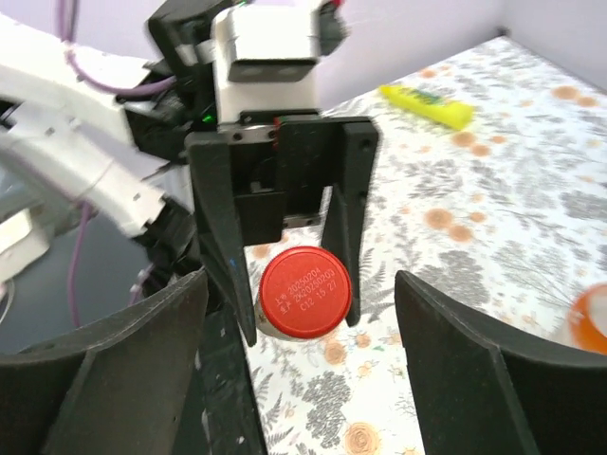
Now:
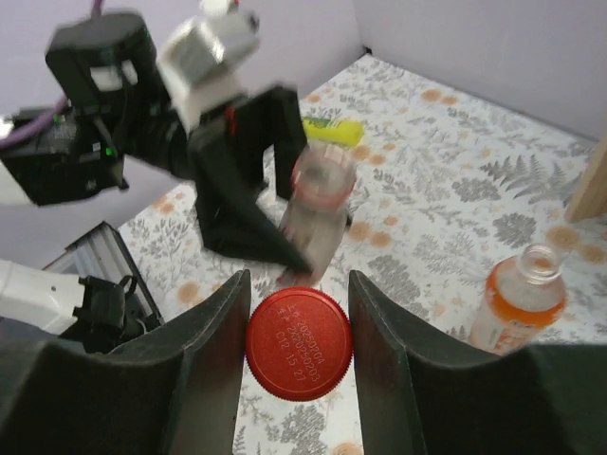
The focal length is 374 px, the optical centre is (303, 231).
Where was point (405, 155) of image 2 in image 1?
[514, 152]
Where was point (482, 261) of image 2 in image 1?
[573, 285]
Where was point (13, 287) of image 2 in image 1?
[104, 183]
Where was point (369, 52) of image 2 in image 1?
[504, 35]
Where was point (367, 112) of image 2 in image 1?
[483, 98]
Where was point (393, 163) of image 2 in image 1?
[497, 157]
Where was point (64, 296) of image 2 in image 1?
[143, 207]
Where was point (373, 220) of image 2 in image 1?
[457, 212]
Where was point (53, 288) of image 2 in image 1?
[136, 197]
